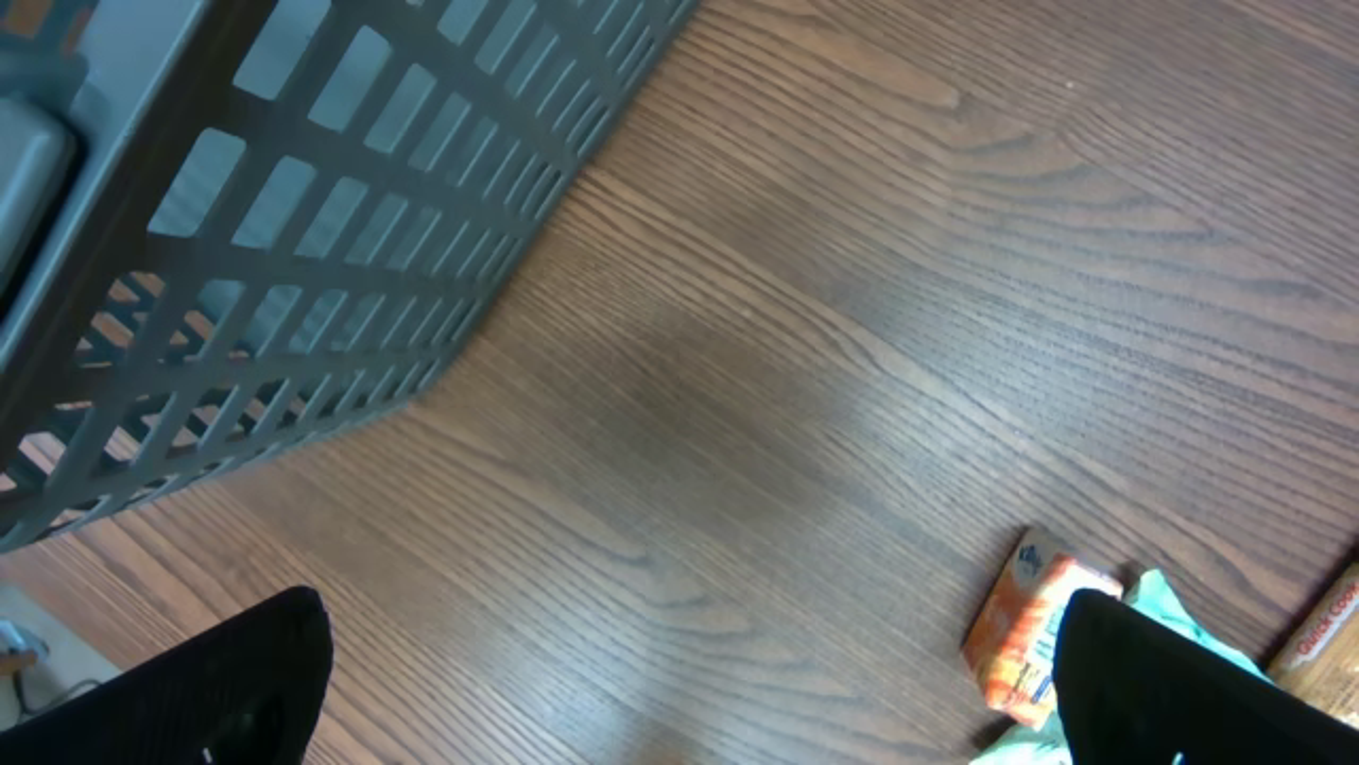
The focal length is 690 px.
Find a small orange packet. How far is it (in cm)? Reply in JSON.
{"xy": [1011, 638], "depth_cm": 29.7}
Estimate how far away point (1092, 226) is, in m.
0.329
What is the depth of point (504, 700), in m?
0.393
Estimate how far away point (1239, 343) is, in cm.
32.1
